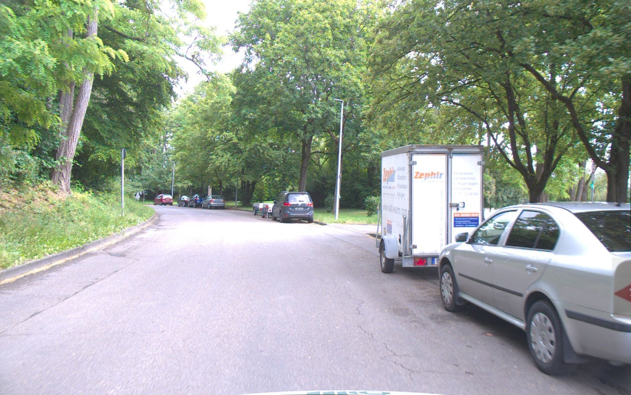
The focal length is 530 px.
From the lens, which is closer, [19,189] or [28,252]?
[28,252]

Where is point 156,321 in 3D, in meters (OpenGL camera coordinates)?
(-1.98, -1.45, -6.38)

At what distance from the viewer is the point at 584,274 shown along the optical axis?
14.0ft

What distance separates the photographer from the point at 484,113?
50.7 ft

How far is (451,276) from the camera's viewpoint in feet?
23.7

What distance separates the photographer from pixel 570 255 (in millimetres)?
4585

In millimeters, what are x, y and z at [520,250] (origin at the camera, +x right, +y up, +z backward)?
(2019, -541, -5377)

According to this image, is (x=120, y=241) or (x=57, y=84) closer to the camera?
(x=57, y=84)

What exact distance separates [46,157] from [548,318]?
1771 centimetres

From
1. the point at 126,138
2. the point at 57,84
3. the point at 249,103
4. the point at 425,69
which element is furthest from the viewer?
the point at 249,103

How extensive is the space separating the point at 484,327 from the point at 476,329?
224mm

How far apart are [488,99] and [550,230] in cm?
1144

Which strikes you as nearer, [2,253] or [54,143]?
[2,253]

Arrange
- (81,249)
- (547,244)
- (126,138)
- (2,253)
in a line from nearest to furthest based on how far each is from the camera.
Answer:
1. (547,244)
2. (2,253)
3. (81,249)
4. (126,138)

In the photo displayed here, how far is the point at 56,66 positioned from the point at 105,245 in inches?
242

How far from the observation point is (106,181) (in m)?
33.5

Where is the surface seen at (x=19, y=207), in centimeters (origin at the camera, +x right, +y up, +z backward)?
(-781, -32, -1375)

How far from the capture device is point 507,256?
5526mm

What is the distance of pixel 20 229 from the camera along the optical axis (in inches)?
451

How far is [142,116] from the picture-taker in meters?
27.9

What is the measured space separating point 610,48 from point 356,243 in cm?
975

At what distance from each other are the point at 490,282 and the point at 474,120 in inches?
471

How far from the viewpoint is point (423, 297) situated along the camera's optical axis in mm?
8121
